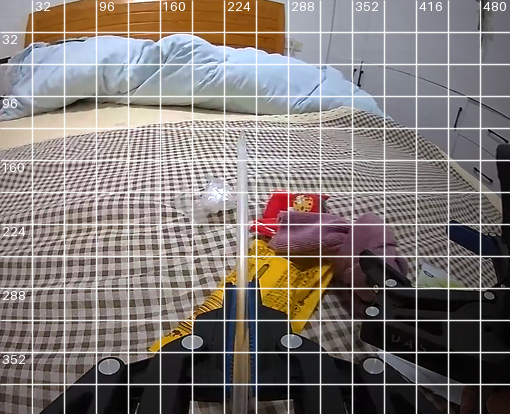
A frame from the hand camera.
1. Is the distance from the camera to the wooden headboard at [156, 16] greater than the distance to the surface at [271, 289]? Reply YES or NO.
YES
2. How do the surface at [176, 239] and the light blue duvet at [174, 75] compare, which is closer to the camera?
the surface at [176, 239]
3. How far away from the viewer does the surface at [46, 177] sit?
about 33.8 centimetres
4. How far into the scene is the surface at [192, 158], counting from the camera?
about 43.2 centimetres
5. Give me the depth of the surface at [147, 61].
about 67.4 centimetres
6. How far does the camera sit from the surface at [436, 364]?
about 8.8 centimetres
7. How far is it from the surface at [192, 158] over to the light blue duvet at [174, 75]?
about 38.7 centimetres
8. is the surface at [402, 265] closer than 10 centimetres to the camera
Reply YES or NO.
NO
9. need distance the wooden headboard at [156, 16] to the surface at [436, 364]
about 188.5 centimetres
